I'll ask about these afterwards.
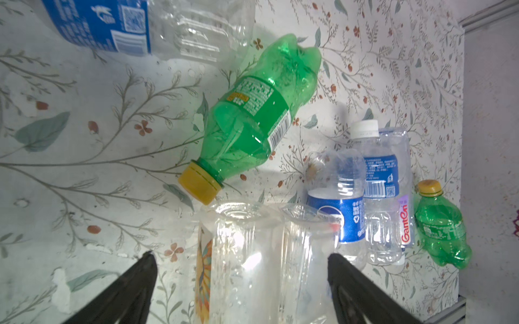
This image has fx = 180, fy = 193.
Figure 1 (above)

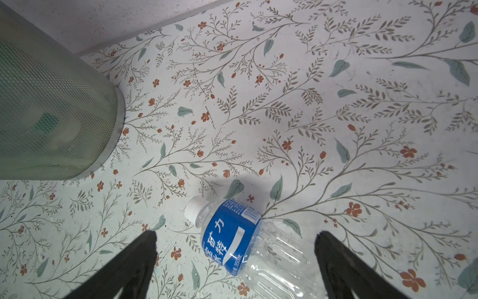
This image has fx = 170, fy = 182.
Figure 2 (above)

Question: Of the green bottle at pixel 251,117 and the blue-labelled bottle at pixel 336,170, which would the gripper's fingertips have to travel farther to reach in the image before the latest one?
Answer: the blue-labelled bottle

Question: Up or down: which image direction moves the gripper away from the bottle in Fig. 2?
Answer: up

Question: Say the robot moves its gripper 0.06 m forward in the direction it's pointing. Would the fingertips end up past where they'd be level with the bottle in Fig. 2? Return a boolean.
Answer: true

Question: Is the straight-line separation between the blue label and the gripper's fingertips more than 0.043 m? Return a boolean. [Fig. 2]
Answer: true

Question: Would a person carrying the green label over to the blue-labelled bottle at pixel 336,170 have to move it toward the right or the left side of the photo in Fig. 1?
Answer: right

